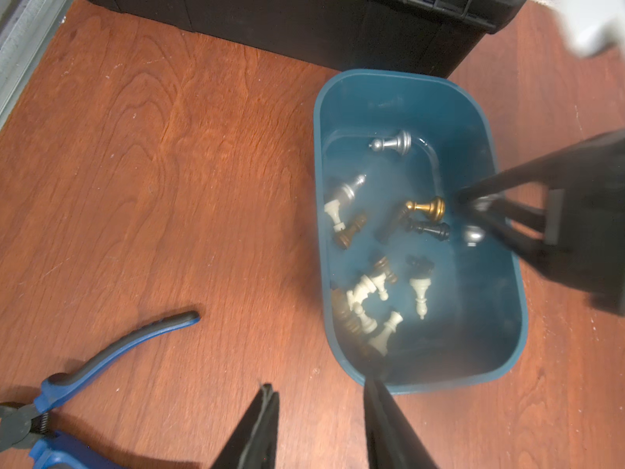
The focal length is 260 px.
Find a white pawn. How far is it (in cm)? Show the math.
Pixel: (377, 342)
Opposite edges: (376, 349), (402, 316)
Apparent size = sqrt((402 - 376)^2 + (349 - 316)^2) = 42 px
Physical size: about 3.7 cm
Depth = focal length * physical size / apparent size = 260 * 3.7 / 42 = 22.9 cm
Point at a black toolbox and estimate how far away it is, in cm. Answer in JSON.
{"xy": [419, 36], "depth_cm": 24.7}
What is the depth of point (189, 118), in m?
0.263
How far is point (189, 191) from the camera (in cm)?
24.7
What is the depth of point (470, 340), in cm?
23.8
